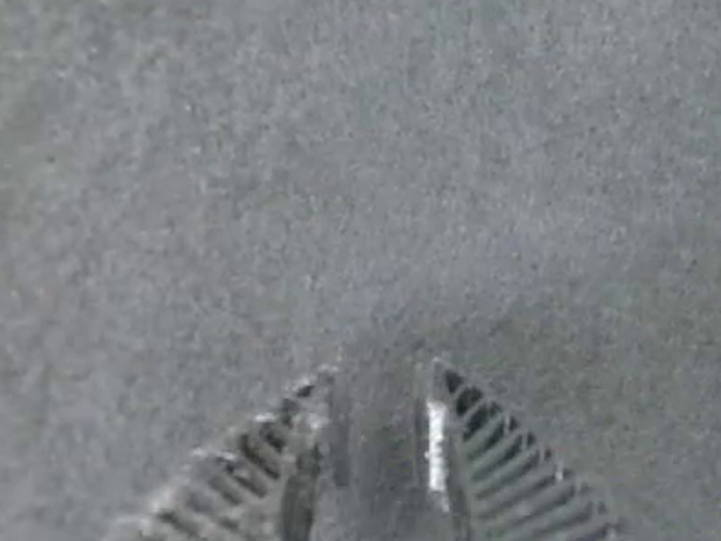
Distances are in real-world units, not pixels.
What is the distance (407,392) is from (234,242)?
3.9 centimetres

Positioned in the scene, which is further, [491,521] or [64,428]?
[64,428]

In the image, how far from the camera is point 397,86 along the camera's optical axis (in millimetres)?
141

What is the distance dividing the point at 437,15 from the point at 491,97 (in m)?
0.017

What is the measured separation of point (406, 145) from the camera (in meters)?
0.141

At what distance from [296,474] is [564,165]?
7.5 centimetres

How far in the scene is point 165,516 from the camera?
0.295 ft

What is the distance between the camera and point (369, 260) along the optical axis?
141mm

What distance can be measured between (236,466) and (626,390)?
0.077 metres

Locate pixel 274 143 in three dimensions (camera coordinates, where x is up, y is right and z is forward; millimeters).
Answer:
(21, -14, 140)

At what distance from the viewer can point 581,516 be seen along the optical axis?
3.78 inches

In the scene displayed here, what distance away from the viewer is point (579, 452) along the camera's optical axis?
144 millimetres

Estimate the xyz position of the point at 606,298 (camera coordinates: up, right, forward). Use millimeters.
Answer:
(-5, 44, 144)

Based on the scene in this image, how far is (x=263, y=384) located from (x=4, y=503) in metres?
0.045

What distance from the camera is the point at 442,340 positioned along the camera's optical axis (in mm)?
142

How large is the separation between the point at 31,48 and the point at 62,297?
4.0cm

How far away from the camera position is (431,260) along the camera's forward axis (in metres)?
0.142

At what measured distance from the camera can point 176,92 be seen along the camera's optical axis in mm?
139

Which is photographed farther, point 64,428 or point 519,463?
point 64,428

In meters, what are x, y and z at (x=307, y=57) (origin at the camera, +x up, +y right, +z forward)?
(0.036, -0.009, 0.140)
